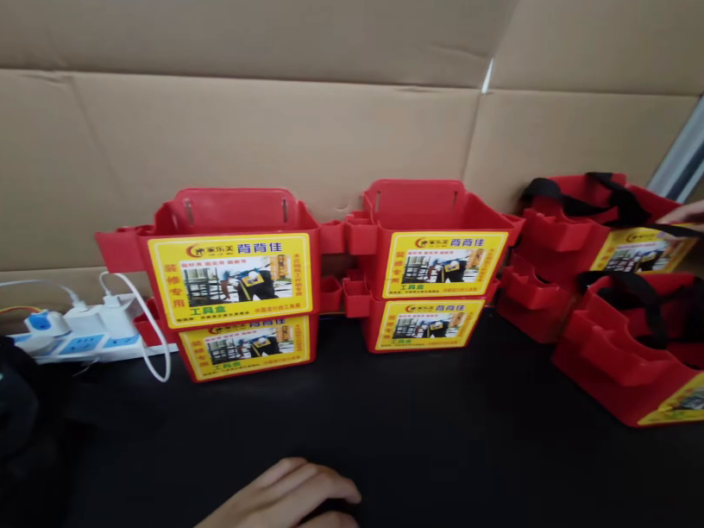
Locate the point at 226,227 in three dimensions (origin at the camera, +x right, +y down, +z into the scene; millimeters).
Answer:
(-149, -57, 321)

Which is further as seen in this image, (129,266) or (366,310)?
(366,310)

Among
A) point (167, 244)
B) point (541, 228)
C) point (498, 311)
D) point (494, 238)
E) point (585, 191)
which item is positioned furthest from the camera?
point (498, 311)

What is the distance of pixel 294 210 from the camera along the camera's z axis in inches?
13.27

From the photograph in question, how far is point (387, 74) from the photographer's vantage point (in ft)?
0.91

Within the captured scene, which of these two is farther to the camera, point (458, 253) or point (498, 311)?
point (498, 311)

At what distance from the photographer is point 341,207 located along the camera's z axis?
35.4 centimetres

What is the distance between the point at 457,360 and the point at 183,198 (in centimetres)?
42.4

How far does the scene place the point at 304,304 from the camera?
0.28 m

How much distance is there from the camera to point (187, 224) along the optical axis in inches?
11.96

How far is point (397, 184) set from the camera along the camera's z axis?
0.34 m

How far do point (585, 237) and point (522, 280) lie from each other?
0.364 ft

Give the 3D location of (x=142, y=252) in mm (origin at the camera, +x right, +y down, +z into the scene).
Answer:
(-168, -12, 217)

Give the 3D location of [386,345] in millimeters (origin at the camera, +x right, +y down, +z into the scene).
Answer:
(44, 137, 367)

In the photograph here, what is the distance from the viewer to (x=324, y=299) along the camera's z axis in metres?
0.36

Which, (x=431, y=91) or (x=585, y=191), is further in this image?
(x=585, y=191)

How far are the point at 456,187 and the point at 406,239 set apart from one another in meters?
0.16

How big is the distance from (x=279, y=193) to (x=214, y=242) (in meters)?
0.13

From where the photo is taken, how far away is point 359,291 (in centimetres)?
37.2

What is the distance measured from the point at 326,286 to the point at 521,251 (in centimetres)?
29.2

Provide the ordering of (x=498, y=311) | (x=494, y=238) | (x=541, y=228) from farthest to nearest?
(x=498, y=311), (x=541, y=228), (x=494, y=238)

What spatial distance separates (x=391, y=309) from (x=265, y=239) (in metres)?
0.18

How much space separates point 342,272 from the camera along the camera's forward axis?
398 mm
